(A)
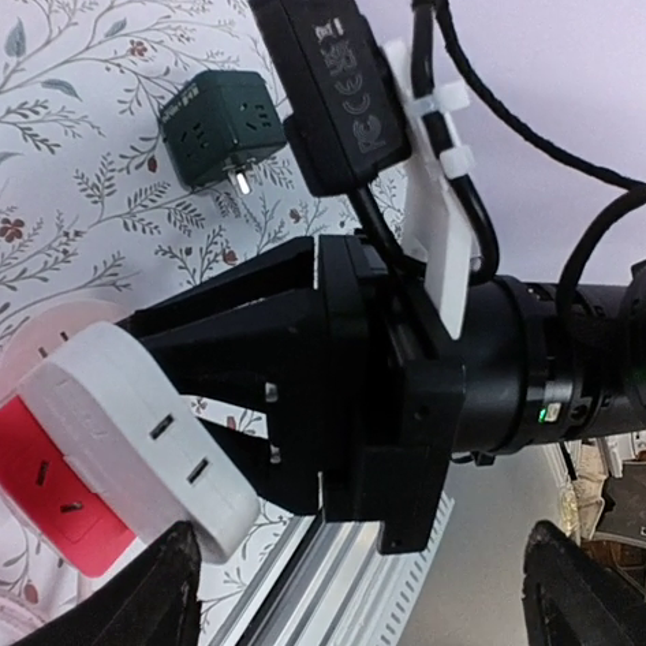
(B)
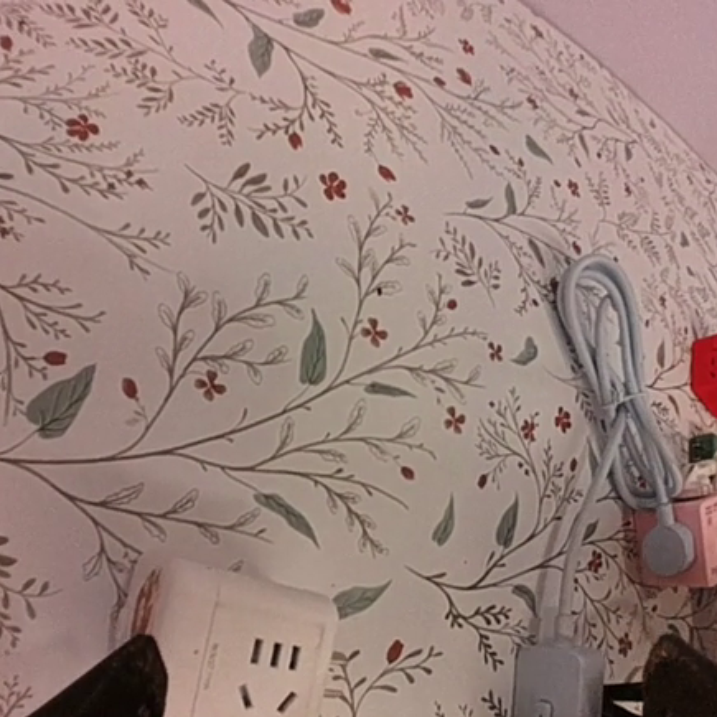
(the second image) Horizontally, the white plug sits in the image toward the left.
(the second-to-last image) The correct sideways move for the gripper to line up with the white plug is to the left.
